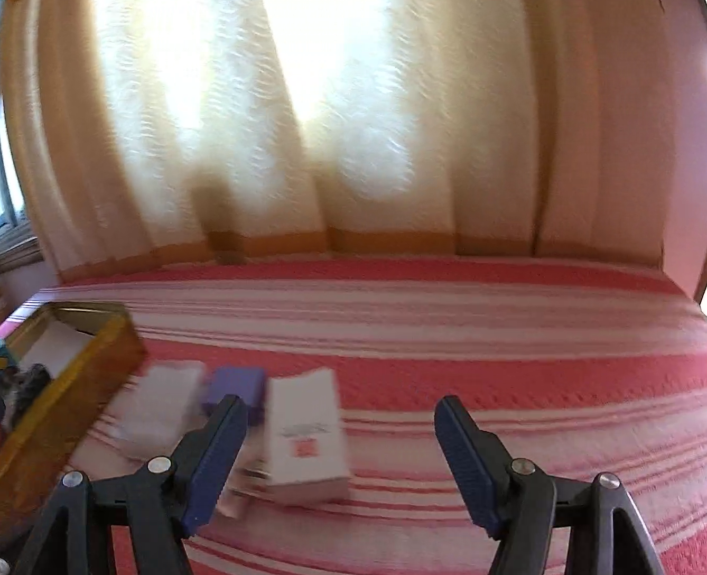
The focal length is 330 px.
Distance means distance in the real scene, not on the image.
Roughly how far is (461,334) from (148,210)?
0.404m

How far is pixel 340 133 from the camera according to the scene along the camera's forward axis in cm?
32.3

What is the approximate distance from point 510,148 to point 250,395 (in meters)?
0.344

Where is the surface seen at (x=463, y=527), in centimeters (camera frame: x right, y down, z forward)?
(5.6, 11.5, 12.0)

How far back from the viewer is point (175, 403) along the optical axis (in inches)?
6.86

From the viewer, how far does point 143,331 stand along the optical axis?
289mm

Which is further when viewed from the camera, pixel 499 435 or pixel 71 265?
pixel 71 265

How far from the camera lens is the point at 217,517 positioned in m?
0.129

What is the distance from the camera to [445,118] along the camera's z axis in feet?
0.997

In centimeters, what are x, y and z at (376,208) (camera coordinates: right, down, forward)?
(2.6, -9.0, 36.1)

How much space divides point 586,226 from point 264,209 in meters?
0.403

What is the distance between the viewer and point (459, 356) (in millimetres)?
231

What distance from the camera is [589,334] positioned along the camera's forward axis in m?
0.235

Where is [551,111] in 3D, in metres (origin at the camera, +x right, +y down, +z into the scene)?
(0.216, -0.197, 0.268)

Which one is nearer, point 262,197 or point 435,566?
point 435,566

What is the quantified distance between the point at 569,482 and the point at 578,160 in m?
0.361

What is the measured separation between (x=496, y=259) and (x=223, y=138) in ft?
1.158

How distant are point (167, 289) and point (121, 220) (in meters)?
0.141

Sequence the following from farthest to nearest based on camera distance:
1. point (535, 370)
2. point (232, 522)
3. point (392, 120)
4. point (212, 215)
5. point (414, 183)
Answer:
point (212, 215)
point (414, 183)
point (392, 120)
point (535, 370)
point (232, 522)

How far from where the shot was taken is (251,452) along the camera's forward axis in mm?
169

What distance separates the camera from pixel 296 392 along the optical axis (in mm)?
179

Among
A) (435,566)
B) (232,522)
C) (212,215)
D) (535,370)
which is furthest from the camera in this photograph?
(212,215)

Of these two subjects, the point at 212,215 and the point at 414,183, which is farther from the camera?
the point at 212,215
